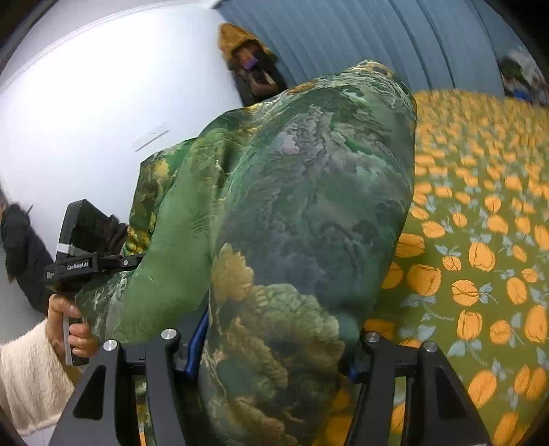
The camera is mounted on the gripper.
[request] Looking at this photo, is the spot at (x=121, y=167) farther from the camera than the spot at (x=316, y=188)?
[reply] Yes
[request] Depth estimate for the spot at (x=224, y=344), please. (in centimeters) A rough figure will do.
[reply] Approx. 7 centimetres
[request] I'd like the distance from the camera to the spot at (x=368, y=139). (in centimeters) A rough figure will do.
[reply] Approx. 7 centimetres
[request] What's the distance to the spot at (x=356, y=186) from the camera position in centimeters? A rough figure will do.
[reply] Approx. 7 centimetres
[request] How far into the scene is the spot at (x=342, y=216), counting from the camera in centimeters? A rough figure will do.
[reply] Approx. 7 centimetres
